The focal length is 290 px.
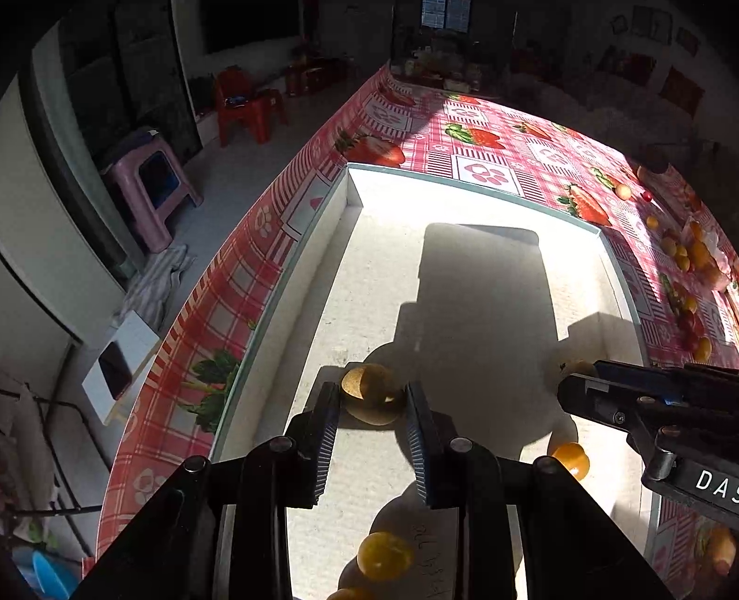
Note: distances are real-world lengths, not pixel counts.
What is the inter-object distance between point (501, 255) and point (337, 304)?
11.9 cm

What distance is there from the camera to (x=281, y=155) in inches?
56.09

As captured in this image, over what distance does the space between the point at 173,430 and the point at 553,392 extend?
7.33 inches

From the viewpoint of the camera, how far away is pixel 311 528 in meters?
0.090

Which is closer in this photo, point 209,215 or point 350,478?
point 350,478

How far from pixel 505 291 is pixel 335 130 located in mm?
204

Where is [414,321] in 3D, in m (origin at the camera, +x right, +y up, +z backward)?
(0.024, -0.011, -0.153)

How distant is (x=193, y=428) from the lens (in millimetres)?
101

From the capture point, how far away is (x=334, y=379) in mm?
132

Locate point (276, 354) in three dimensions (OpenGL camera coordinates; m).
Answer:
(-0.044, -0.025, -0.128)

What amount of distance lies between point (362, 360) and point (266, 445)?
0.072m

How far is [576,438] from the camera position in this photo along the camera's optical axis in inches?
4.38

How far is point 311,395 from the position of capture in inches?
4.99

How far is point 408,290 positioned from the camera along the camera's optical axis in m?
0.165

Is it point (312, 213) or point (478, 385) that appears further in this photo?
point (312, 213)

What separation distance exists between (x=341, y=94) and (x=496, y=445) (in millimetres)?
2986

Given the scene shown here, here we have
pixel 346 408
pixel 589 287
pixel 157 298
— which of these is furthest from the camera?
pixel 157 298

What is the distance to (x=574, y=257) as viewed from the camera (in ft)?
0.624

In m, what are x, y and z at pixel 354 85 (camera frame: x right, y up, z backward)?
(-0.169, 2.374, -2.550)

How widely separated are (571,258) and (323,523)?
0.243 m

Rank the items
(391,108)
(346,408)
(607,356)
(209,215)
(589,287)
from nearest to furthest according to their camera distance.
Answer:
(346,408) < (607,356) < (589,287) < (391,108) < (209,215)

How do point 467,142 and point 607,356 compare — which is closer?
point 607,356

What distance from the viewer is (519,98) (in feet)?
5.722
